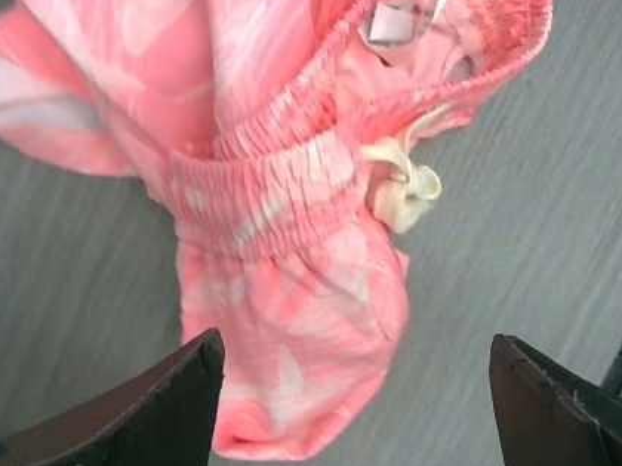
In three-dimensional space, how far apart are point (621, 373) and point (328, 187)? 0.219 meters
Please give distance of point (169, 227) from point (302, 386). 0.111 meters
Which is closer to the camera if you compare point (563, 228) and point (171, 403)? point (171, 403)
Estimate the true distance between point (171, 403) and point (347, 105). 0.181 meters
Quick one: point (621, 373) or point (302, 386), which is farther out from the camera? point (621, 373)
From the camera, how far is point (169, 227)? 0.313 meters
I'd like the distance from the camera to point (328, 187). 0.224 meters
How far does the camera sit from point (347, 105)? 0.262 meters
